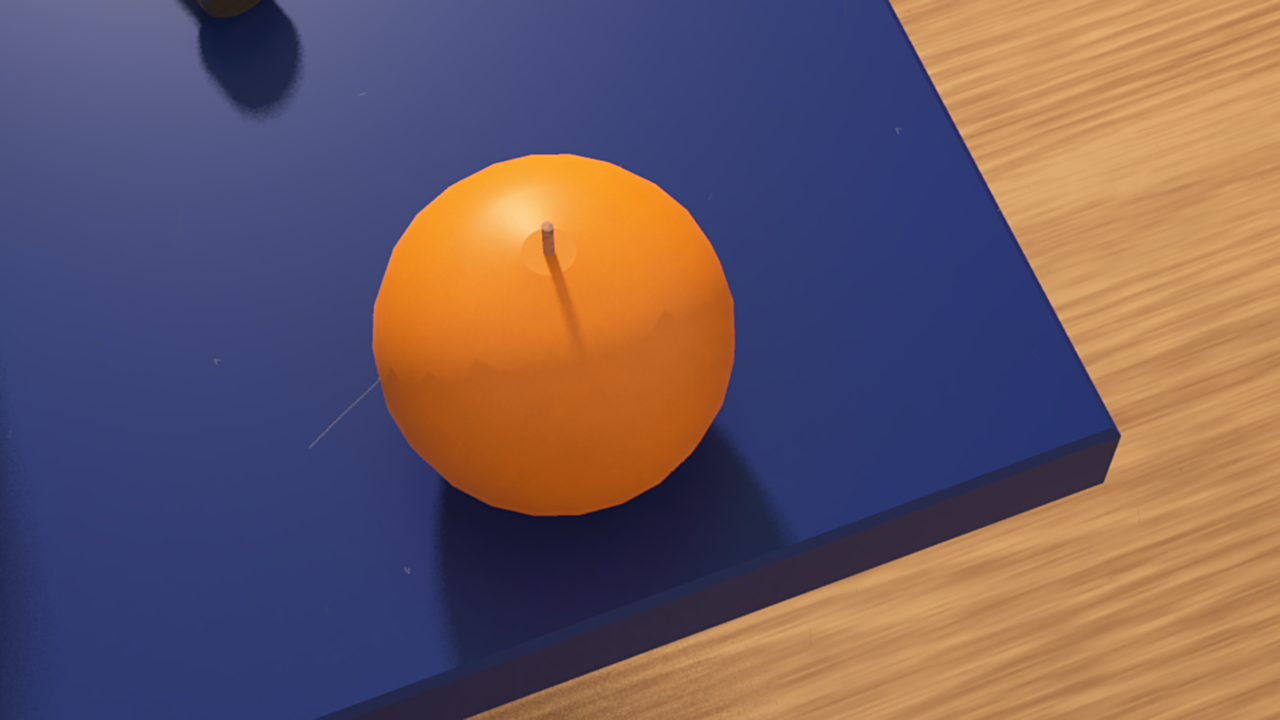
**How far does the spot at (x=622, y=165) lie from the point of view of this shot?**
0.626 m

**How far does the spot at (x=411, y=263) lie from the point of view of this shot?**
0.542 m

**How far does the spot at (x=26, y=222) lie from the point of view of this shot?**
0.619 m

**How far does the spot at (x=620, y=262) lie from the point of view of this shot?**
0.532 m

**How far does the spot at (x=724, y=261) lie from the point of view of this shot?**
0.614 m

